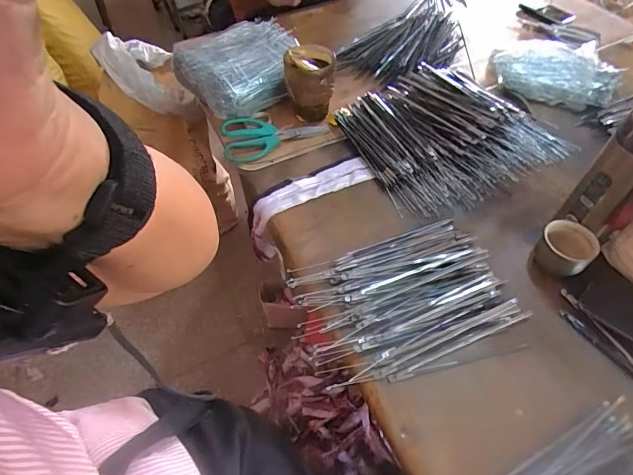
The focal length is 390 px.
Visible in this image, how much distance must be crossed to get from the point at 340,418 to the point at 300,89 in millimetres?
688

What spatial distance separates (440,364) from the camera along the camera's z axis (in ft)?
1.46

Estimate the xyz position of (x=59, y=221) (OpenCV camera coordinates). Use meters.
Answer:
(-0.072, -0.004, 0.110)

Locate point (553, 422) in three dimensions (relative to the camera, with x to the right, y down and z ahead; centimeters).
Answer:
(24.2, 18.9, 40.3)

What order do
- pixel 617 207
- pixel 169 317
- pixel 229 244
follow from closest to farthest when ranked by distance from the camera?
pixel 617 207 → pixel 169 317 → pixel 229 244

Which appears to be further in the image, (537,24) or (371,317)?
(537,24)

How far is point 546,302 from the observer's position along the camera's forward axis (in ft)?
1.61

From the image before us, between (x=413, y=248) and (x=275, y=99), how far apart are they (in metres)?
0.37

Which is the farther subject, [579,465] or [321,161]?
[321,161]

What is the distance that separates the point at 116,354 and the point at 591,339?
112.1cm

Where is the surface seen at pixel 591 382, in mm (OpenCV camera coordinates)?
(300, 158, 430)

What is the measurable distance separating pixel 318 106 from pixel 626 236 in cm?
49.2

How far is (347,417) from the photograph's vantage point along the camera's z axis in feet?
2.86

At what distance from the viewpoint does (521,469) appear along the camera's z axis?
37.4 cm

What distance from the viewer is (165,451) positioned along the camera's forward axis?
354 millimetres

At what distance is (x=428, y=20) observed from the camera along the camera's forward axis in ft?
2.69

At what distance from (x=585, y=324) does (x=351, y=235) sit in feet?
1.00

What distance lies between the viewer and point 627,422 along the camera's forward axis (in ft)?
1.32

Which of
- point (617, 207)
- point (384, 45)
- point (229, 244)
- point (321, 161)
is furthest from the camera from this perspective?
point (229, 244)

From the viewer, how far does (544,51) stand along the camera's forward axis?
31.62 inches

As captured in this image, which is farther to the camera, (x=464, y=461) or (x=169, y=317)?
(x=169, y=317)

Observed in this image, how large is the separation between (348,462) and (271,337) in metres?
0.38

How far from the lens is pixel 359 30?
90.5 cm
